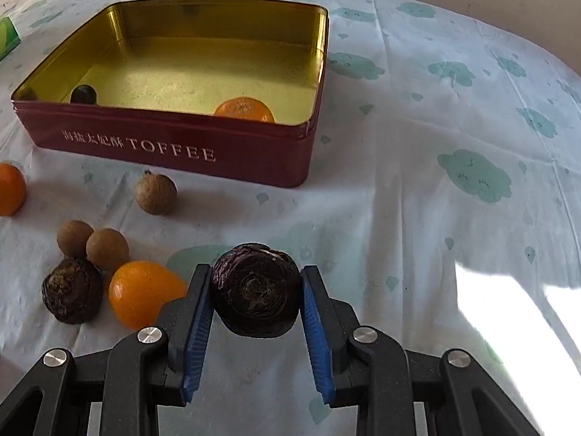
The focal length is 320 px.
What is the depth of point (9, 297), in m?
0.153
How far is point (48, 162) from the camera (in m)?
0.216
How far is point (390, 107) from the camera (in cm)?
24.2
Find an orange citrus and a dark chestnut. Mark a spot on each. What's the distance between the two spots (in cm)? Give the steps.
Orange citrus: at (239, 108), depth ≈ 19.4 cm
Dark chestnut: at (256, 282), depth ≈ 10.7 cm
Gap in the image plane ≈ 8.4 cm
Depth gap = 19.4 − 10.7 = 8.7 cm
Straight-line distance = √(gap in the image plane² + depth gap²) = √(8.4² + 8.7²) = 12.1 cm
